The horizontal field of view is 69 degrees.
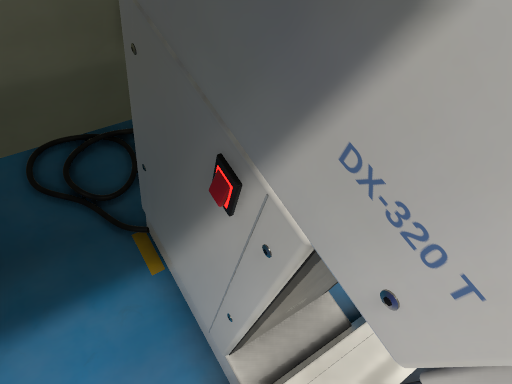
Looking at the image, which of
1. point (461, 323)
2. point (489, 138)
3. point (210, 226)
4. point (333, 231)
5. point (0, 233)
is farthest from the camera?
point (0, 233)

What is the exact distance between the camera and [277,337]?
38.1 cm

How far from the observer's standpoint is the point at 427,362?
4.38 inches

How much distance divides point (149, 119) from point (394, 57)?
8.20 inches

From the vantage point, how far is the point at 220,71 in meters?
0.150

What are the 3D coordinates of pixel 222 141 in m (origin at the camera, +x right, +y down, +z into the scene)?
(-0.015, -0.023, 0.172)

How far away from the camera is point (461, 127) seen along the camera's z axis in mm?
75

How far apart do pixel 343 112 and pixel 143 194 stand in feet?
1.045

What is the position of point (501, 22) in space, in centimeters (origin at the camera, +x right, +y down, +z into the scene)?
(4.1, -2.8, 6.2)

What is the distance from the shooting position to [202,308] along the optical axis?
0.353 metres

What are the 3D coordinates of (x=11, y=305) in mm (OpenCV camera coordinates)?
(-262, 122, 403)

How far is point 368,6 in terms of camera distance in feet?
0.270

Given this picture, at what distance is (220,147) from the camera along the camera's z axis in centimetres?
17.6

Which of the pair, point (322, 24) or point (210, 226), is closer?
point (322, 24)

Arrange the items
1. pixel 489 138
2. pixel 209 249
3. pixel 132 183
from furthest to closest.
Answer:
pixel 132 183
pixel 209 249
pixel 489 138

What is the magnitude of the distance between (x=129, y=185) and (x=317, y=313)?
0.290 m

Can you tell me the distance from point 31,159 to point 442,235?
0.527m

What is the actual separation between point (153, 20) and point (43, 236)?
357 mm

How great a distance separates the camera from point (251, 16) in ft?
0.391

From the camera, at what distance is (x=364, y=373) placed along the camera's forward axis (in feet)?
1.005

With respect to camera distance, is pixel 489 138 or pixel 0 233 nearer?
pixel 489 138

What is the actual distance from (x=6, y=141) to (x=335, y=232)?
878 mm

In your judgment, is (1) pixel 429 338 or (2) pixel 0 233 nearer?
(1) pixel 429 338
